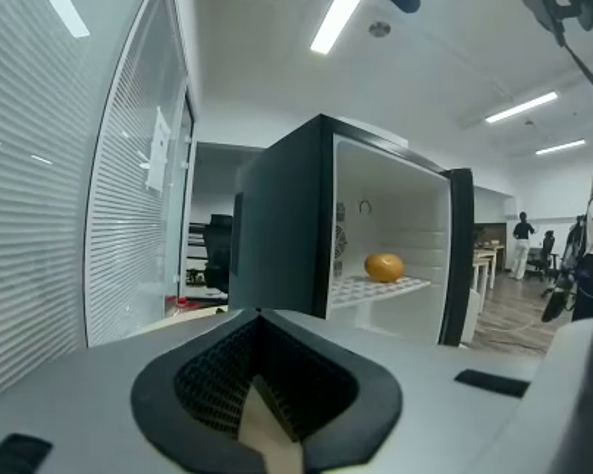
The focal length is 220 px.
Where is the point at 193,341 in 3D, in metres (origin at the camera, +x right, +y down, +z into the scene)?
(-0.038, 0.041, 0.076)

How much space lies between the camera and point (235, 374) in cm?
9.1

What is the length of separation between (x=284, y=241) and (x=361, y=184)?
29.6 cm

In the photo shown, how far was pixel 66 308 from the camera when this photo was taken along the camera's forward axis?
1.408ft

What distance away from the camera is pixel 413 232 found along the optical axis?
55.3 centimetres

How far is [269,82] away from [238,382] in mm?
3473

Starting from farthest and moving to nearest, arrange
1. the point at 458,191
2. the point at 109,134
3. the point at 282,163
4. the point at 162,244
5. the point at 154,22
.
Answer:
the point at 162,244 > the point at 154,22 > the point at 109,134 > the point at 458,191 > the point at 282,163

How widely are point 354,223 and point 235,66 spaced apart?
120.92 inches

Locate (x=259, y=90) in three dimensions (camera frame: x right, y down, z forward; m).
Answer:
(-0.470, -2.051, 2.648)

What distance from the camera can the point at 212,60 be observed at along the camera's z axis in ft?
7.331

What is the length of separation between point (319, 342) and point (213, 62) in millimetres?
3388

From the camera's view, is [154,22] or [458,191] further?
[154,22]

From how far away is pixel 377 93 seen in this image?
119.07 inches

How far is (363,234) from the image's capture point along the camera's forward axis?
618 millimetres

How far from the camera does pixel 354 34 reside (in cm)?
198.9

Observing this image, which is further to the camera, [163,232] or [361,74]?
[361,74]

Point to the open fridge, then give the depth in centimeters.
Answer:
(291, 219), 31.3 centimeters

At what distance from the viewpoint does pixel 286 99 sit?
2816mm
